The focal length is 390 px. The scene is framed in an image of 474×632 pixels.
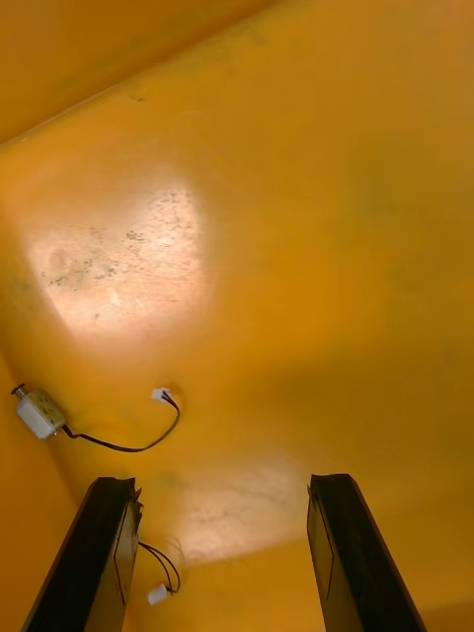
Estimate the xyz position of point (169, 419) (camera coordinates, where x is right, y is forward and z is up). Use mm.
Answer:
(-27, 179, -52)

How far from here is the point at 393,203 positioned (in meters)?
0.15

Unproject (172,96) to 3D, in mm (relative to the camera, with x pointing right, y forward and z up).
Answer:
(-22, 156, 85)

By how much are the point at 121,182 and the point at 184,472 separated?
0.14 meters

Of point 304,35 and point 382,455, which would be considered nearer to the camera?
point 304,35

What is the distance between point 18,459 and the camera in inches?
6.88

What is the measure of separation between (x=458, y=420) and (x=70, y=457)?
17.9cm

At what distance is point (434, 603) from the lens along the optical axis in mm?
177

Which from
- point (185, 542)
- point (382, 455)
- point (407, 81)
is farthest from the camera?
point (185, 542)

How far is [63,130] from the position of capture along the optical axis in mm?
164

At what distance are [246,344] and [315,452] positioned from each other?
2.28 inches

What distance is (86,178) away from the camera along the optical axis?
0.545 ft

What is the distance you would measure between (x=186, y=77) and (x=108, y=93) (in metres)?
0.03

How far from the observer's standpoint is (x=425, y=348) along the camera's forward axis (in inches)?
6.23

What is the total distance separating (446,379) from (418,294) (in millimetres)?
38

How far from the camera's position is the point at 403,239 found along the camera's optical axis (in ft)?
0.50

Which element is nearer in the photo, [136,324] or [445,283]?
[445,283]

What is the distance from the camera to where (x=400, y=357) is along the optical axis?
0.526 feet

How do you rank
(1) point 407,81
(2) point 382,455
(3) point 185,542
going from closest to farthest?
1. (1) point 407,81
2. (2) point 382,455
3. (3) point 185,542

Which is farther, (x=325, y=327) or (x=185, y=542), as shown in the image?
(x=185, y=542)

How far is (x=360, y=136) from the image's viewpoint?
0.488 feet

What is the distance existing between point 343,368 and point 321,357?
1.0 cm

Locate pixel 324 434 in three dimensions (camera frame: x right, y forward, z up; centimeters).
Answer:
(4.3, 17.0, -5.7)
